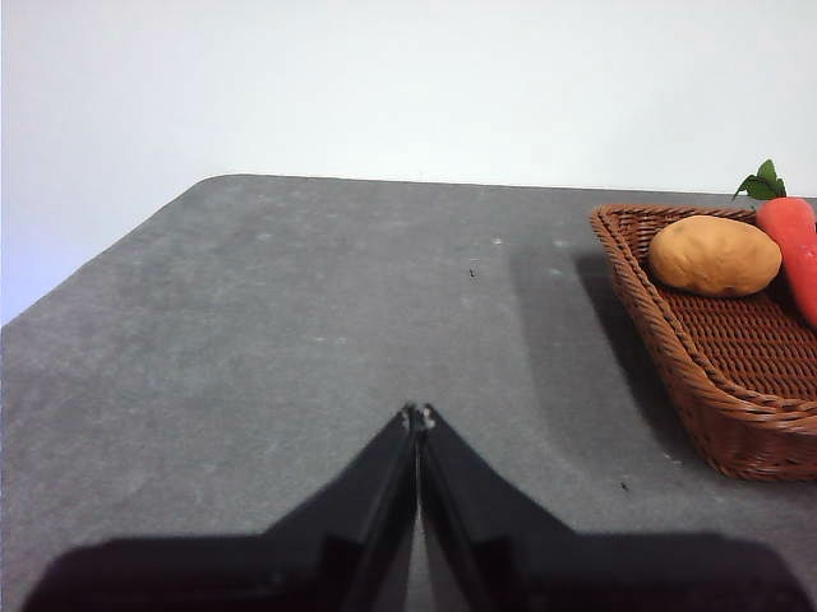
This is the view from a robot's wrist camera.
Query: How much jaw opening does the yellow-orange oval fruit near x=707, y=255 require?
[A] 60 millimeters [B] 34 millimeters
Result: [A] 60 millimeters
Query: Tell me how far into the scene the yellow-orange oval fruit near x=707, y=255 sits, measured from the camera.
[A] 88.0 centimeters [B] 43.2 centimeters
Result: [B] 43.2 centimeters
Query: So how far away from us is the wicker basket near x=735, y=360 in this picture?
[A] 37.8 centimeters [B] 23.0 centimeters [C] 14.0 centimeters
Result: [A] 37.8 centimeters
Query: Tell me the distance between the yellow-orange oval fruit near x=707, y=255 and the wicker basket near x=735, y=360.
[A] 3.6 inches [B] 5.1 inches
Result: [A] 3.6 inches
